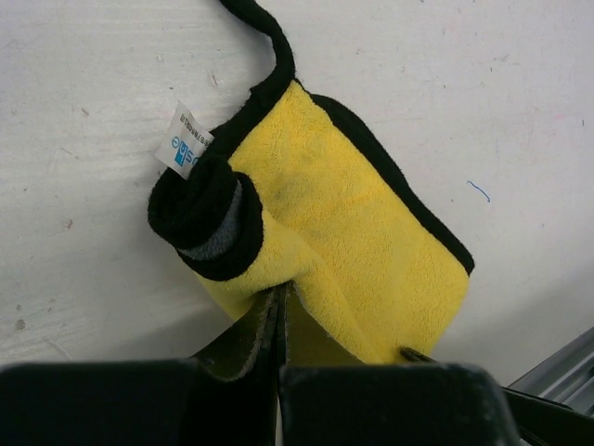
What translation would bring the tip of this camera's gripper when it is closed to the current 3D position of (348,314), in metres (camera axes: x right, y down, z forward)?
(0.027, 0.013, 0.006)

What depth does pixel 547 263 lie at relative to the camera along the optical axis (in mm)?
259

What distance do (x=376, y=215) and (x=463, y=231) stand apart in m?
0.080

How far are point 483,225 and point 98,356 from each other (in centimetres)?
21.6

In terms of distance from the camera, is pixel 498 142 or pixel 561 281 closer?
pixel 498 142

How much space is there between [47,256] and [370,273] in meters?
0.128

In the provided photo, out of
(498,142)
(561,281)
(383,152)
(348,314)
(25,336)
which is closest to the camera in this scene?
(25,336)

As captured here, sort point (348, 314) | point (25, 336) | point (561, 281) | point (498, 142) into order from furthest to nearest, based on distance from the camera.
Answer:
point (561, 281) → point (498, 142) → point (348, 314) → point (25, 336)

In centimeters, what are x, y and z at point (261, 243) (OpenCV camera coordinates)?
(-1.4, 0.6, 12.3)

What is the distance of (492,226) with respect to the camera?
23.1cm

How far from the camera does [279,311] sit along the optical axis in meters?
0.108

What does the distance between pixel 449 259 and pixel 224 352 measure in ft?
0.487

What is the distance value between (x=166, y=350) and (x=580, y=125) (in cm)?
32.7

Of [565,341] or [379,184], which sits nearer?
[379,184]

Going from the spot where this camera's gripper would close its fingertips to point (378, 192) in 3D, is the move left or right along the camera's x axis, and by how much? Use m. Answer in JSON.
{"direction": "right", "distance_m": 0.044}

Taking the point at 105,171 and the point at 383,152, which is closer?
the point at 105,171

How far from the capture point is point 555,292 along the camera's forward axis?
265mm

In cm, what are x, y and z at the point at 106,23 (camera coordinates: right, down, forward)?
(-7.2, -7.4, 13.1)

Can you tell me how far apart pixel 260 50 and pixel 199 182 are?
76 mm

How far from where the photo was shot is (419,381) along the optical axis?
33 mm

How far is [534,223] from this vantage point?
251 millimetres

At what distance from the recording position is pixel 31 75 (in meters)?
0.121

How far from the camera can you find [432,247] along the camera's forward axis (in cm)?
18.8

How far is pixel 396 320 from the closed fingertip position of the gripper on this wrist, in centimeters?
6.3

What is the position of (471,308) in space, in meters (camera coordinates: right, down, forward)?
(0.104, 0.051, 0.222)

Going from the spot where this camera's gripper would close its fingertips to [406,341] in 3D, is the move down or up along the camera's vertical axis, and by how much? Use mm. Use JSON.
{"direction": "down", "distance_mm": 32}

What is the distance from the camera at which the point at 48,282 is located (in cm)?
12.3
